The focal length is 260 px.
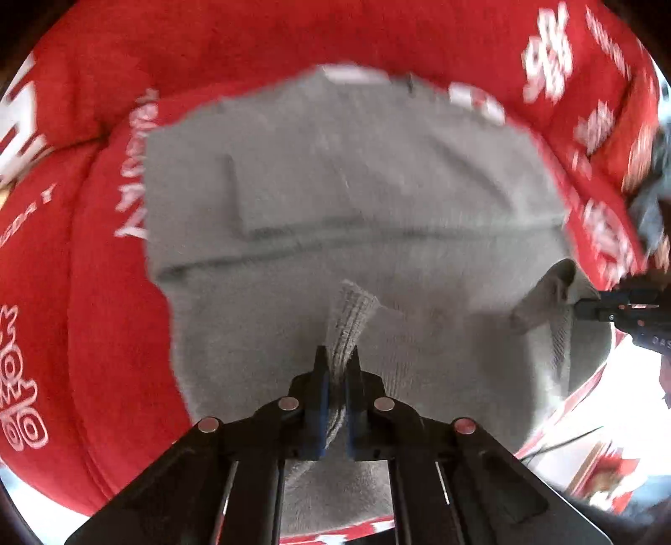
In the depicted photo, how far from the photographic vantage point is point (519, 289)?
19.1cm

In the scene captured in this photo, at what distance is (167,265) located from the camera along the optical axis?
0.144m

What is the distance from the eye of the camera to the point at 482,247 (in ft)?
0.637

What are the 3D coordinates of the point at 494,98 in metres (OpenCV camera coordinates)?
(0.281, -0.334, 0.305)

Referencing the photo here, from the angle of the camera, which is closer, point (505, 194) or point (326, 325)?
point (326, 325)

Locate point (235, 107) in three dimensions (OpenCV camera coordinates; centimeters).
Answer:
(-9.8, -17.2, 19.3)

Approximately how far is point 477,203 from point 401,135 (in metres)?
0.098

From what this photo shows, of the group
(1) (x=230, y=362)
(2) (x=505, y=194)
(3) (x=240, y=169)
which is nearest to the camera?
(1) (x=230, y=362)

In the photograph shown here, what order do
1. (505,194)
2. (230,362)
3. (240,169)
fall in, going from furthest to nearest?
1. (505,194)
2. (240,169)
3. (230,362)

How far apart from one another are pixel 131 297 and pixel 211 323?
0.273 ft

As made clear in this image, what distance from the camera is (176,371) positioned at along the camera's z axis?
141mm

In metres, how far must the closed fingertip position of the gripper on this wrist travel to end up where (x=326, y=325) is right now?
0.026

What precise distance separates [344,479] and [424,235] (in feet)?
0.601

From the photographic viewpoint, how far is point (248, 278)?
0.505 ft

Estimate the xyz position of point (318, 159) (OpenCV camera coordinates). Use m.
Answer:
(-0.015, -0.101, 0.190)

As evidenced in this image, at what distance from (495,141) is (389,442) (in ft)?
1.131

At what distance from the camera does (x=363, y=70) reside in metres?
0.251

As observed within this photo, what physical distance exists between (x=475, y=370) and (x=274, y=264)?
16.1 cm

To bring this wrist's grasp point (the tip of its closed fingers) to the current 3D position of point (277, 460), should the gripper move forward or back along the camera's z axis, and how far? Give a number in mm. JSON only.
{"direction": "back", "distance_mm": 73}

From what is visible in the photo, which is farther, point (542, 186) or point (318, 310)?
point (542, 186)

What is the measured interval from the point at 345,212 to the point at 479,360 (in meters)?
0.148

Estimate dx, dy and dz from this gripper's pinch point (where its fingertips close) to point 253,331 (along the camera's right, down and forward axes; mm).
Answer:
(-49, -7, 17)

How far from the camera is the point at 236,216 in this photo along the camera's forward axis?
0.539 ft

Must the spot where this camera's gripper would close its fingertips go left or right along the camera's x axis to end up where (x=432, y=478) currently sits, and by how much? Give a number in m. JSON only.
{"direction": "right", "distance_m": 0.023}

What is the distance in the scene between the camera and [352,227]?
17.7cm

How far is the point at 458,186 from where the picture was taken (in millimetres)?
209

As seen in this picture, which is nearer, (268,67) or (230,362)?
(230,362)
